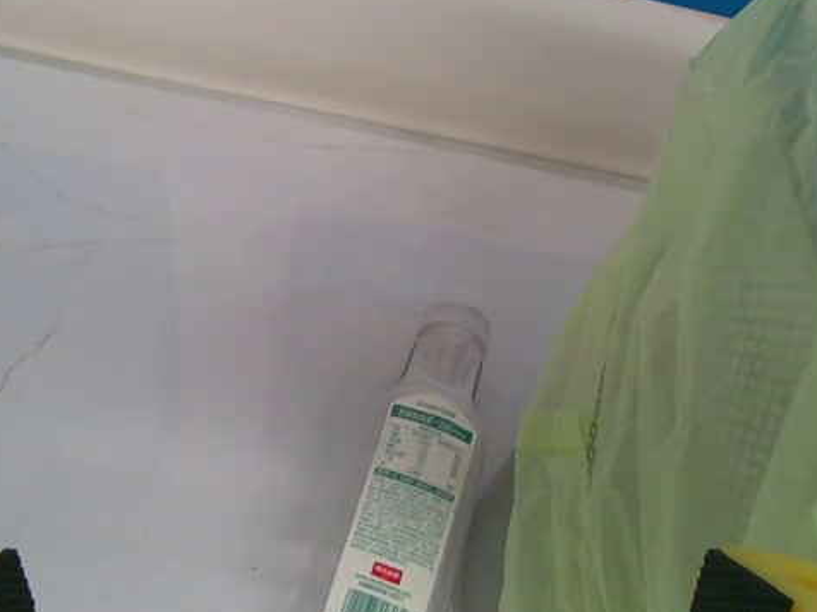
Operator: is the white-green label at 376,604 too far away for the fingertips if they can only reach 4.5 inches?
Robot: Yes
Operator: If the gripper stays put, must the red-lettered label at 381,570 move to the right to align with it?
Robot: No
Operator: Does a forward move of 2.6 inches leave the gripper's fingertips short of the red-lettered label at 381,570?
Robot: Yes
